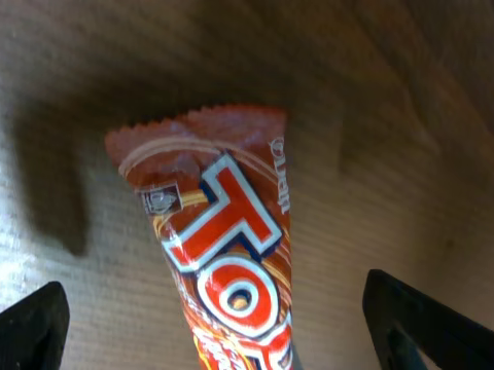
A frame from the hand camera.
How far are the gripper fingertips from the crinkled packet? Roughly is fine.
It's 41 mm.
